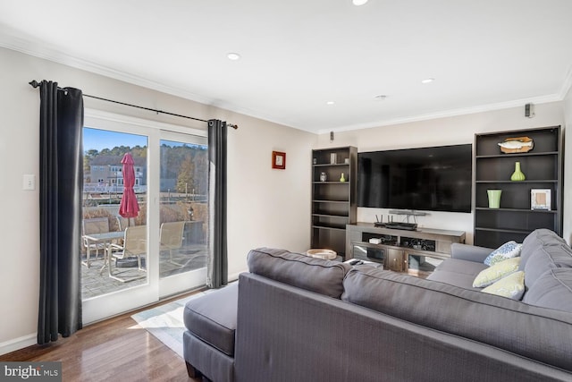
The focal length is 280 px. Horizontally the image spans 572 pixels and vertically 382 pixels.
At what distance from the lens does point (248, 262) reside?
1637mm

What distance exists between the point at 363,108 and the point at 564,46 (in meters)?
2.11

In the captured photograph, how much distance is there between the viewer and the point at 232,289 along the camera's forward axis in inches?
83.6

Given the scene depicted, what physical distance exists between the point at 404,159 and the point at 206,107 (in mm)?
3017

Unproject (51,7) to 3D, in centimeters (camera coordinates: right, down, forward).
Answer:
(-150, -117, 181)

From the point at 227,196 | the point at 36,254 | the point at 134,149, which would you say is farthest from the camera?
the point at 227,196

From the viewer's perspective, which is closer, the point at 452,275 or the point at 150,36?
the point at 150,36

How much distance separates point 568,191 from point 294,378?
340 cm

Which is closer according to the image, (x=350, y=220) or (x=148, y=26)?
(x=148, y=26)

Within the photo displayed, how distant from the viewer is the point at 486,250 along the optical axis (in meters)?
3.03

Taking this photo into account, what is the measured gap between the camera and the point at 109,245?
9.44 ft

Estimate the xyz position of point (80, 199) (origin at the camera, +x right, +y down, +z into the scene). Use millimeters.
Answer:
(-1805, 79, 2498)

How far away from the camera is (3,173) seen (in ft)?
7.16

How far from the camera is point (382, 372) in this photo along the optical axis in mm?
1065

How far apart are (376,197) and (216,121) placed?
9.20 ft

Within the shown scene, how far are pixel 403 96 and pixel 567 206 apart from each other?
2051mm

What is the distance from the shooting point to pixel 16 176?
88.2 inches

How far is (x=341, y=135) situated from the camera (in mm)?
5297

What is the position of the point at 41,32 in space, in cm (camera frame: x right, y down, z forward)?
(-181, -117, 210)

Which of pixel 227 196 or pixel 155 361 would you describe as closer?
pixel 155 361

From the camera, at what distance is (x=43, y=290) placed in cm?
227

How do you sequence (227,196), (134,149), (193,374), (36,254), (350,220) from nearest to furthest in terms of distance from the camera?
(193,374) → (36,254) → (134,149) → (227,196) → (350,220)

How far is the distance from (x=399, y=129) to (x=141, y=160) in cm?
381
